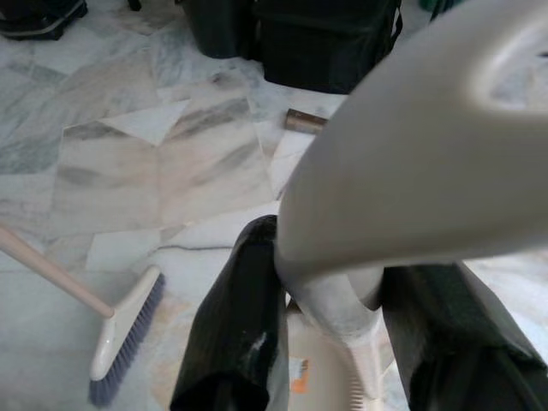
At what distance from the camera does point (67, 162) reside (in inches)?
40.97

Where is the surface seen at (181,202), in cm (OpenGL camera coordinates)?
(-25.6, -0.9, -94.1)

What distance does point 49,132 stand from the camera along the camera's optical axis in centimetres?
111.3

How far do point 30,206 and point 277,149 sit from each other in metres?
0.728

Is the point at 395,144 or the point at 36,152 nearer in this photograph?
the point at 395,144

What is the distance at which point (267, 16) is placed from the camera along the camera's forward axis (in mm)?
946

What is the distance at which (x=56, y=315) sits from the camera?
0.822 metres

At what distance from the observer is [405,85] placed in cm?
6.2

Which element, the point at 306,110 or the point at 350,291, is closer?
the point at 350,291

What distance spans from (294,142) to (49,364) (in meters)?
0.844

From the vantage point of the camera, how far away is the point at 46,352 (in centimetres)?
79.7

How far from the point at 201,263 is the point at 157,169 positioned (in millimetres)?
339

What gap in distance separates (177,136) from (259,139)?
0.855 ft

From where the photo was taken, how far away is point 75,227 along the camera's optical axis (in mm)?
922

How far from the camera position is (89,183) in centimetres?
99.3

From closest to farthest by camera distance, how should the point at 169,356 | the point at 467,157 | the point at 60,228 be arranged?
the point at 467,157
the point at 169,356
the point at 60,228

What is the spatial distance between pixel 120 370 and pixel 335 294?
67.4 centimetres

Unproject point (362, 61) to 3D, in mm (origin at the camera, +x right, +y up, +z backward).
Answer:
(260, 405, -996)

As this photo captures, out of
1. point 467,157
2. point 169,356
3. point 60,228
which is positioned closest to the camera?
point 467,157

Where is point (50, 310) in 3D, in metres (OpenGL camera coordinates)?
(-0.550, -0.274, -0.829)

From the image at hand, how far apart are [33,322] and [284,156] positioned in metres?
0.774

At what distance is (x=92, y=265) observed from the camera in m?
0.866
